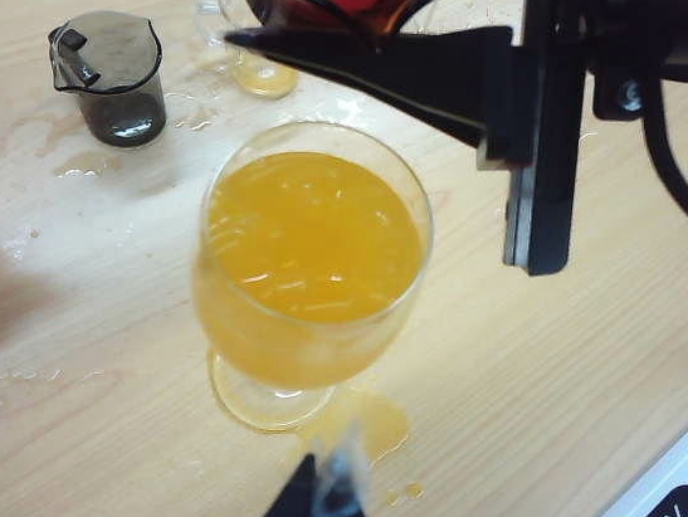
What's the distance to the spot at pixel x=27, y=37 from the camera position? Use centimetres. 40.0 cm.
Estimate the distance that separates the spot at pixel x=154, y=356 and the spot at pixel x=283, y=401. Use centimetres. 7.8 cm.
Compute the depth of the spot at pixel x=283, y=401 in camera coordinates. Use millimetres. 334 mm.
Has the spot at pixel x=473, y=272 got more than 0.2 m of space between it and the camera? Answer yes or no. Yes.
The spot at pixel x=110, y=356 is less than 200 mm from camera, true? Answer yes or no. No.
